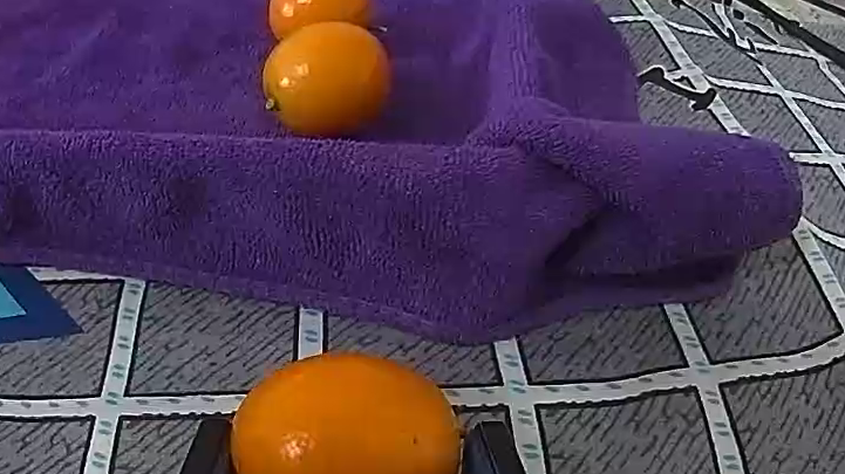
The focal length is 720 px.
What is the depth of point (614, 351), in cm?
15.2
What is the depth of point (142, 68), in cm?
22.7
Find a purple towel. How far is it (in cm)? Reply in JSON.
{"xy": [101, 107], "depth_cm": 21.4}
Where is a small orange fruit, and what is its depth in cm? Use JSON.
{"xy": [348, 445], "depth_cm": 10.0}
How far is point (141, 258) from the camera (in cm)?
16.4
